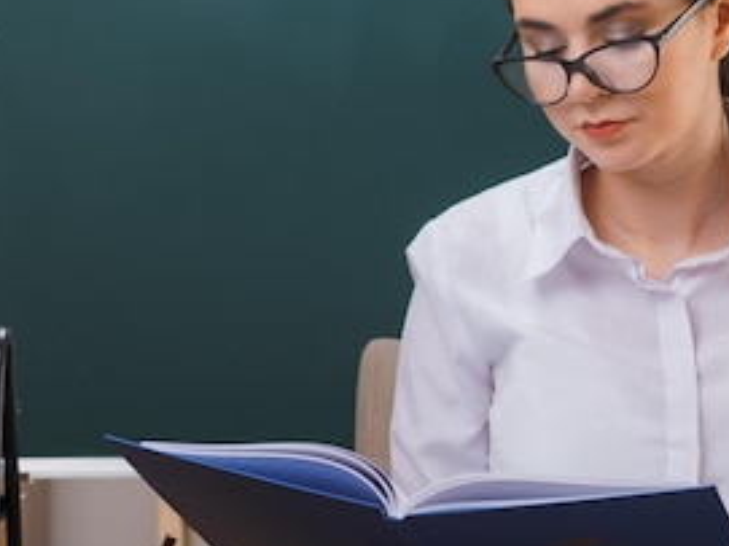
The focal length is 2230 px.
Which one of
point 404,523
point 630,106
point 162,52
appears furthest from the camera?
point 162,52

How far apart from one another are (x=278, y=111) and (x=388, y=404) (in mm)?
579

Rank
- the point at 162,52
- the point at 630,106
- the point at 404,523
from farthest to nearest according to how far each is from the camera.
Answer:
the point at 162,52, the point at 630,106, the point at 404,523

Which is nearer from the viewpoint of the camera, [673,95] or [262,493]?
[262,493]

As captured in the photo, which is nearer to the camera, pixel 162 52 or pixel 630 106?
pixel 630 106

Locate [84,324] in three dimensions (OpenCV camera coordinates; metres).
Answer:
(-0.35, 0.06, 2.82)

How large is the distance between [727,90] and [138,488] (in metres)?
1.13

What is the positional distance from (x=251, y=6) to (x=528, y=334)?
97 cm

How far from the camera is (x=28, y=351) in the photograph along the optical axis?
2811 millimetres

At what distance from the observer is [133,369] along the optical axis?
2.81 m

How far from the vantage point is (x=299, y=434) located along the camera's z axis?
2818 millimetres

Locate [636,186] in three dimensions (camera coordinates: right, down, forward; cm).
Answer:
(24, -8, 197)

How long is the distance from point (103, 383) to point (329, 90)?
465 millimetres

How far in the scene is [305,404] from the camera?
9.20 ft

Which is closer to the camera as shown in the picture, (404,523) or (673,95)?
(404,523)

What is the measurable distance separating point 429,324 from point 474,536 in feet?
1.86

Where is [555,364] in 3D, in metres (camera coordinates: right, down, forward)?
(0.17, 0.08, 1.95)

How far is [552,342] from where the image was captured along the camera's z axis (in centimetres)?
196

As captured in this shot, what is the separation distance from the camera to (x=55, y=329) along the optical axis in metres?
2.81

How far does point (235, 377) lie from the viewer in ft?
9.21

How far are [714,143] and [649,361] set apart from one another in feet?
0.66

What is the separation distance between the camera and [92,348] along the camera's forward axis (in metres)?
2.81

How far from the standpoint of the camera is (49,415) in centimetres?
281
